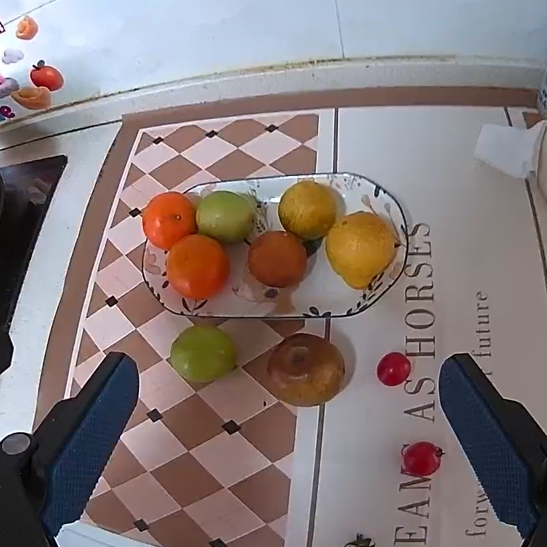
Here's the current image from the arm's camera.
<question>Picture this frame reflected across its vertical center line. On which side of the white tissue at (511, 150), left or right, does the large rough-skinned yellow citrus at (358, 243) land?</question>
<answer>Right.</answer>
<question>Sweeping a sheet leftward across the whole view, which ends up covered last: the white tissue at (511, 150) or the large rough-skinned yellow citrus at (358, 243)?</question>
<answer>The large rough-skinned yellow citrus.</answer>
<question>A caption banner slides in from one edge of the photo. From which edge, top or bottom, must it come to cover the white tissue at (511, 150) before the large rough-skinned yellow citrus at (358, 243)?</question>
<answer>Top.</answer>
